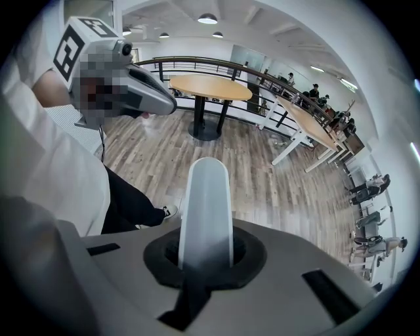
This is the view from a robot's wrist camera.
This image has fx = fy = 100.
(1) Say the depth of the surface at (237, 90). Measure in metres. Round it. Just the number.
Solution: 0.92
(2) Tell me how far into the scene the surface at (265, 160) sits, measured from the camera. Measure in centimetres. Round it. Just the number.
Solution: 144
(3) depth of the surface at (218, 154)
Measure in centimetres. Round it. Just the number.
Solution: 136
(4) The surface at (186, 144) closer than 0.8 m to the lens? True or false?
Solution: False.
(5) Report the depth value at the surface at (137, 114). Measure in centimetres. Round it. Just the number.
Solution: 14
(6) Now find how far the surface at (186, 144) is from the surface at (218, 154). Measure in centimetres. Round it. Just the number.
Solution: 48
